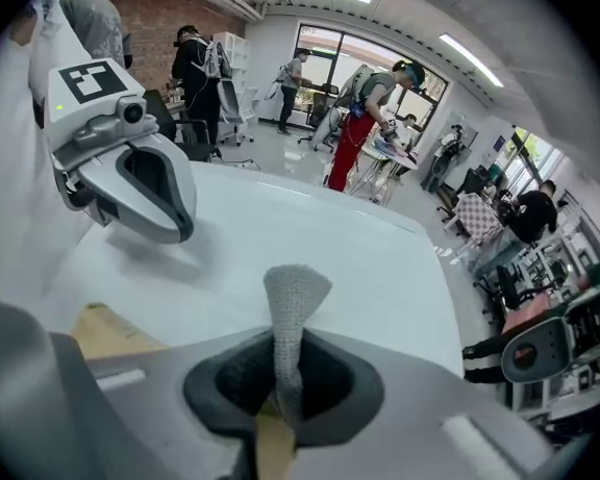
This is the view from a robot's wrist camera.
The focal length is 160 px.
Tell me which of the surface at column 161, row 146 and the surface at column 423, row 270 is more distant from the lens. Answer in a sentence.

Of the surface at column 161, row 146 and the surface at column 423, row 270, the one farther from the camera is the surface at column 423, row 270.

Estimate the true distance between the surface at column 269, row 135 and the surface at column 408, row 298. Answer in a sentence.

Going straight from the surface at column 269, row 135 to the surface at column 408, row 298 covers 352.1 cm.

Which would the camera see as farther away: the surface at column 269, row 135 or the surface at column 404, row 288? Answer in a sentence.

In this photo, of the surface at column 269, row 135 and the surface at column 404, row 288, the more distant one is the surface at column 269, row 135.

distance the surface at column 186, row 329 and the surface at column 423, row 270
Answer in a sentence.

Measured point to point, the surface at column 186, row 329 and the surface at column 423, row 270 are 33.8 cm apart.

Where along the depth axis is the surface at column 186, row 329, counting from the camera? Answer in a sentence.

The surface at column 186, row 329 sits 11.5 cm from the camera.

